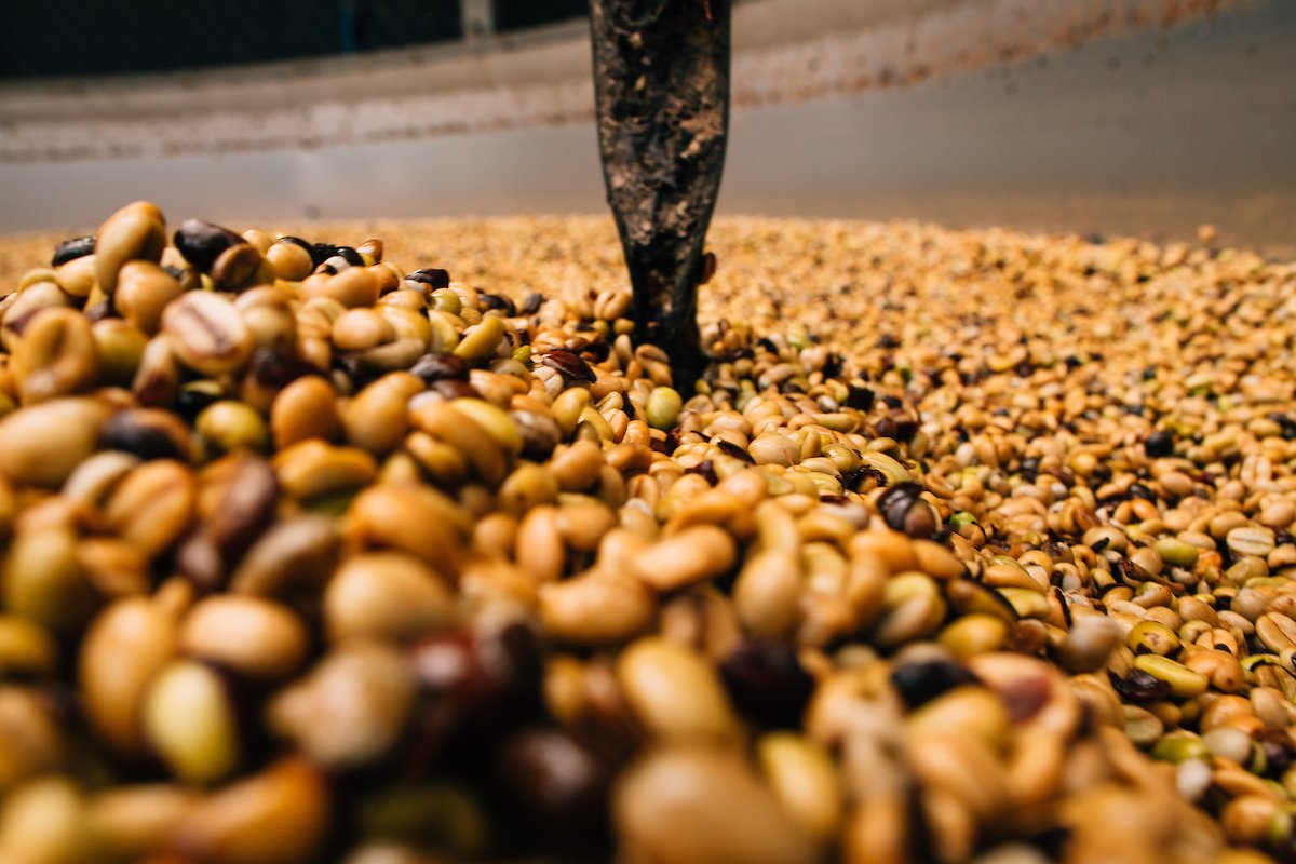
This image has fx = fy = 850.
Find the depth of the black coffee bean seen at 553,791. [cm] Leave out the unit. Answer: 6.2
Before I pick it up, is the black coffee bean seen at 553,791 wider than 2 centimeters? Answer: no
